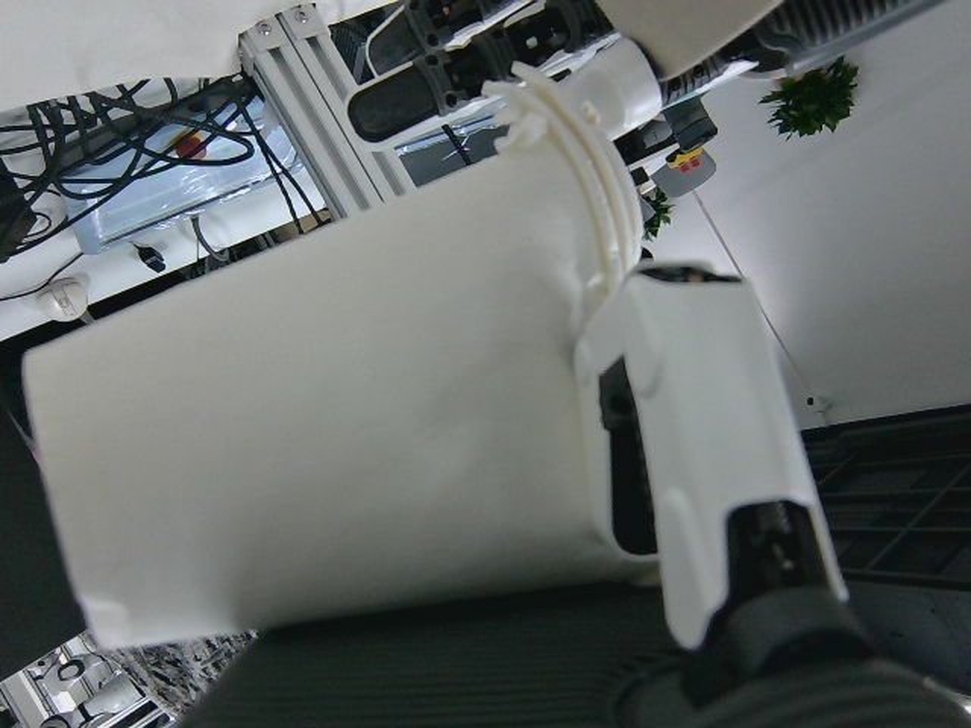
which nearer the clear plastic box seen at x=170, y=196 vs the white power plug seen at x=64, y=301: clear plastic box
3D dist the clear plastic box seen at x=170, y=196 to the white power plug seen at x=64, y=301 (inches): 10.7
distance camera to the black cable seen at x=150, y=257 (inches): 40.2
